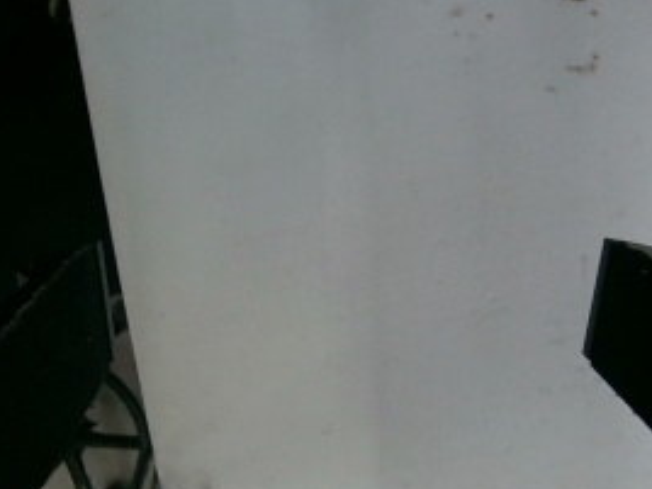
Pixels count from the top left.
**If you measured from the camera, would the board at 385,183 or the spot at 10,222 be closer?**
The closer one is the board at 385,183.

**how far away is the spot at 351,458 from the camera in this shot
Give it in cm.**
The camera is 29.4 centimeters from the spot at 351,458.

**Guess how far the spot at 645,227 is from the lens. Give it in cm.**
Somewhere near 26.7 centimeters.

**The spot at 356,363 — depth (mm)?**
The camera is 282 millimeters from the spot at 356,363.

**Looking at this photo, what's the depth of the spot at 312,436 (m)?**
Maybe 0.291 meters.

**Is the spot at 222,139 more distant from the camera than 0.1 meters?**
yes

